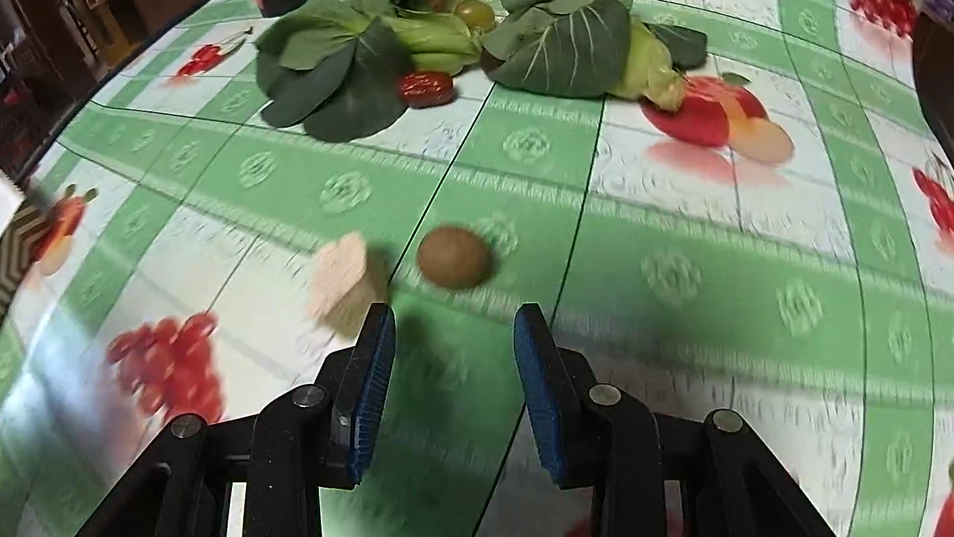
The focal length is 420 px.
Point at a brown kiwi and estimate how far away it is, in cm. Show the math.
Location: (453, 257)
Edge pixels: (416, 257), (491, 257)
Size in the image = 491 - 416 = 75 px
Physical size: about 2.4 cm
Depth = focal length * physical size / size in the image = 420 * 2.4 / 75 = 13.4 cm
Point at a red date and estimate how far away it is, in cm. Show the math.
Location: (425, 89)
Edge pixels: (399, 93), (454, 86)
Size in the image = sqrt((454 - 399)^2 + (93 - 86)^2) = 55 px
Physical size: about 2.8 cm
Depth = focal length * physical size / size in the image = 420 * 2.8 / 55 = 21.4 cm
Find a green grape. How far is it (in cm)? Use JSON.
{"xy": [475, 12], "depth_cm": 23.1}
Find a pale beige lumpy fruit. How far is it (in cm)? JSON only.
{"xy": [340, 277], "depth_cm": 12.8}
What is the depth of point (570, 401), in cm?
7.3
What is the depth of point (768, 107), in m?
0.179
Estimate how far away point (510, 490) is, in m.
0.099
